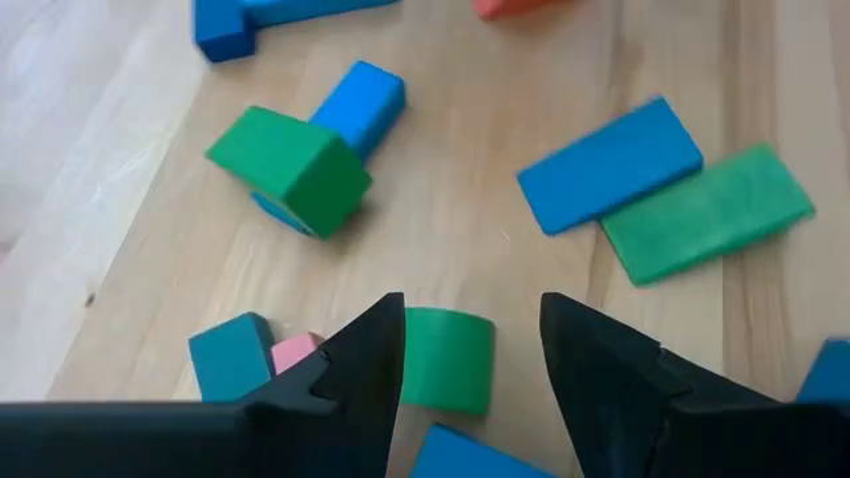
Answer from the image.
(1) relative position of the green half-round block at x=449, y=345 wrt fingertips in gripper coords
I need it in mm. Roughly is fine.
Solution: That's 3 millimetres left, 22 millimetres down and 21 millimetres forward.
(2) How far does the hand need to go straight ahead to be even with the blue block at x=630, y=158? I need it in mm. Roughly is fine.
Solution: 63 millimetres ahead.
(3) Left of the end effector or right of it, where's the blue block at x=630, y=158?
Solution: That's right.
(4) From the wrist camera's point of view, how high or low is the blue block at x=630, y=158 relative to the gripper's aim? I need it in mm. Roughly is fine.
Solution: Estimate: 31 millimetres up.
